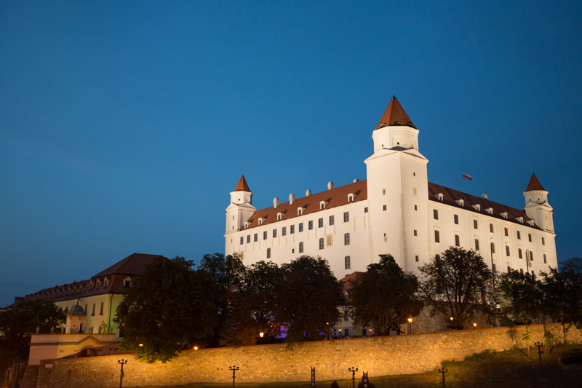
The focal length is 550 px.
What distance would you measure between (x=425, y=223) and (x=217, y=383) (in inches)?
1407

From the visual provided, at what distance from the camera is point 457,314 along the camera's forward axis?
163ft

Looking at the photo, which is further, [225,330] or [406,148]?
[406,148]

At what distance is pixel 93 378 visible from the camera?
43.7m

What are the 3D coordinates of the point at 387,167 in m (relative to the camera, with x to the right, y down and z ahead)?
(11.92, -3.24, 68.56)

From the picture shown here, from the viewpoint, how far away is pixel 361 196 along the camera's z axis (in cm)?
7319

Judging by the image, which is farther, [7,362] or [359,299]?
[7,362]

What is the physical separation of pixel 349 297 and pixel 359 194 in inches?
952

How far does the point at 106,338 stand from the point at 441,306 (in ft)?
108

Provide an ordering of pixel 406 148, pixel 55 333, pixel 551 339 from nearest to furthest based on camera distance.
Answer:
pixel 551 339, pixel 55 333, pixel 406 148

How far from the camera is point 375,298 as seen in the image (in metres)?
47.6

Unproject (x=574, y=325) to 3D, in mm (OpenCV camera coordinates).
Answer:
(20658, 9600, 40406)

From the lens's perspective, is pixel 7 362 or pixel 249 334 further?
pixel 7 362

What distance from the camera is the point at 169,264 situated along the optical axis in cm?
4634

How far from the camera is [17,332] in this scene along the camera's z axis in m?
61.2

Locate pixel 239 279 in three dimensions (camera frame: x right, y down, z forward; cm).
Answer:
(-480, 797, 5191)

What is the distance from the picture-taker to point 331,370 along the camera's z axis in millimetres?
39875

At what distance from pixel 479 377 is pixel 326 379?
1048 centimetres

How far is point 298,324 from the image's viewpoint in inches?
1702

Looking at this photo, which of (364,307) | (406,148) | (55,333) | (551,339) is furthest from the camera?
(406,148)

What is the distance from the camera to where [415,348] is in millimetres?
39188

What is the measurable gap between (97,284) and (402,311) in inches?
1514

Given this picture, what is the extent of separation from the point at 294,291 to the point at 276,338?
6.85 m
